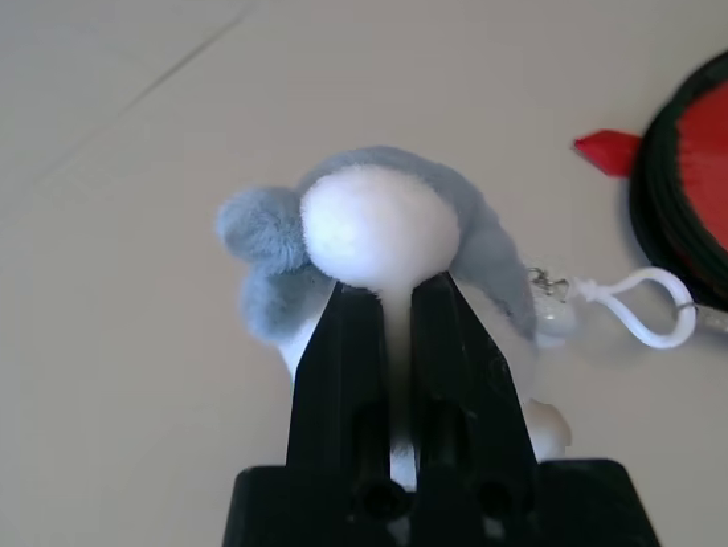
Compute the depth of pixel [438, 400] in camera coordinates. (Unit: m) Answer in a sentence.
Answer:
I'd say 0.080 meters.
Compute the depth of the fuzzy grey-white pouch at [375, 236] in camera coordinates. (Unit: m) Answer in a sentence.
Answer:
I'd say 0.103 meters.
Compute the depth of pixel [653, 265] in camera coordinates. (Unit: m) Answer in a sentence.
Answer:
I'd say 0.213 meters.
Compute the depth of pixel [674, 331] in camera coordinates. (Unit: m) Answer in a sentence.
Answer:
I'd say 0.193 meters.
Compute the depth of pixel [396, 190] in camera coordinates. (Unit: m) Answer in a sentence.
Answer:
I'd say 0.107 meters.
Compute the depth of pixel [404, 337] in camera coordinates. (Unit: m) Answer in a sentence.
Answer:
I'd say 0.104 meters.
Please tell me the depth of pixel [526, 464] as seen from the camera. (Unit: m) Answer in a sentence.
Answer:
Pixel [526, 464] sits about 0.070 meters away.
